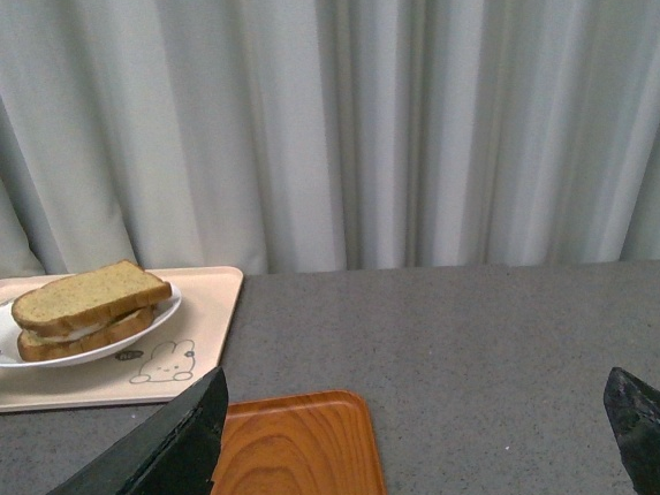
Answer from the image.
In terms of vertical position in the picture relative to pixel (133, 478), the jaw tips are further up.
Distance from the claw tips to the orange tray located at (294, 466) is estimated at 346 millimeters.
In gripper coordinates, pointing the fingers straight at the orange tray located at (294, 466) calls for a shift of 75 millimeters to the left and 280 millimeters down.
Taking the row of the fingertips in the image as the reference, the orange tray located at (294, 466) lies below it.
